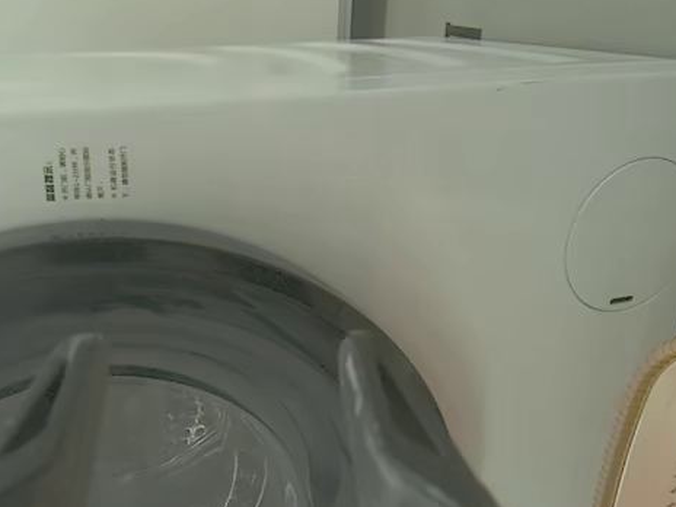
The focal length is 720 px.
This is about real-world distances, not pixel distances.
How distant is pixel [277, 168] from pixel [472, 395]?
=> roughly 218 mm
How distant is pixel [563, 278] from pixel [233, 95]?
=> roughly 255 mm
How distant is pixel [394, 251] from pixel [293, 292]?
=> roughly 77 mm
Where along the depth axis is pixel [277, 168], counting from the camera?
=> roughly 422 mm
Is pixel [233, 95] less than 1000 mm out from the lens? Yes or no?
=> yes
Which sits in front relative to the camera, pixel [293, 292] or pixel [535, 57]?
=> pixel [293, 292]
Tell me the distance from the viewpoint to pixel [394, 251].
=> roughly 460 mm
